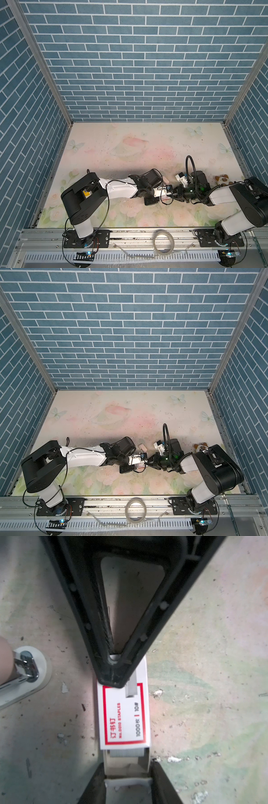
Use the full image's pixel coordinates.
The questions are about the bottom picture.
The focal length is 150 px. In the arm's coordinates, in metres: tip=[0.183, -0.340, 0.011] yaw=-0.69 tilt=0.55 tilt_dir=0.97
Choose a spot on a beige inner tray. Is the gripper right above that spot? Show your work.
Beige inner tray: pixel (128, 768)
Spot straight below the gripper: (126, 768)
Offset right in the picture ≈ 0.001 m
Offset up in the picture ≈ 0.001 m
Picture right, in the arm's axes = (cos(yaw), sin(yaw)) = (cos(-0.69), sin(-0.69)) = (0.771, -0.637)
Picture up, in the arm's axes = (-sin(yaw), cos(yaw)) = (0.637, 0.771)
Move = offset right · picture right + offset up · picture up = 0.001 · (0.771, -0.637) + 0.001 · (0.637, 0.771) = (0.001, 0.000) m
Goal = tip + move = (0.183, -0.340) + (0.001, 0.000) = (0.184, -0.340) m
Length of the move = √(0.001² + 0.000²) = 0.001 m
Lined up (within 0.02 m)? 0.001 < 0.02, so yes
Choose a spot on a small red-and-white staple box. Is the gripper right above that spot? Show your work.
Small red-and-white staple box: pixel (122, 714)
Spot straight below the gripper: (126, 768)
Offset right in the picture ≈ -0.002 m
Offset up in the picture ≈ 0.032 m
Picture right, in the arm's axes = (cos(yaw), sin(yaw)) = (cos(-0.69), sin(-0.69)) = (0.771, -0.637)
Picture up, in the arm's axes = (-sin(yaw), cos(yaw)) = (0.637, 0.771)
Move = offset right · picture right + offset up · picture up = -0.002 · (0.771, -0.637) + 0.032 · (0.637, 0.771) = (0.019, 0.026) m
Goal = tip + move = (0.183, -0.340) + (0.019, 0.026) = (0.202, -0.314) m
Length of the move = √(0.019² + 0.026²) = 0.032 m
Lined up (within 0.02 m)? 0.032 ≥ 0.02, so no
